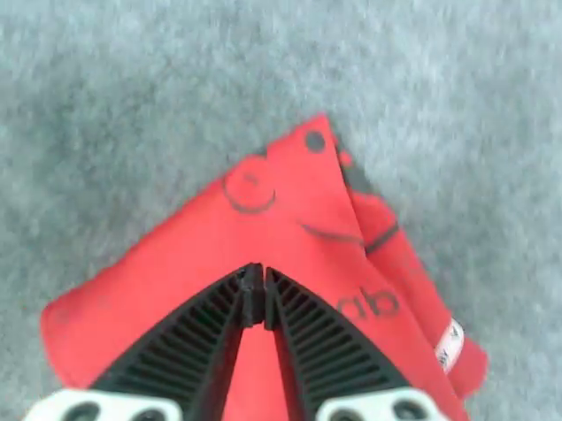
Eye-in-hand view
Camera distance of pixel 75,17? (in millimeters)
163 millimeters
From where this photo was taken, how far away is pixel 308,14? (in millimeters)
172 millimeters
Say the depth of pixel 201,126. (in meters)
0.178 meters
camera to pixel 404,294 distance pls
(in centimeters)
18.8 centimeters
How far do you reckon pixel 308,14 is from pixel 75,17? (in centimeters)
9.5 centimeters
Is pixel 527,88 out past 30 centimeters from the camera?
no
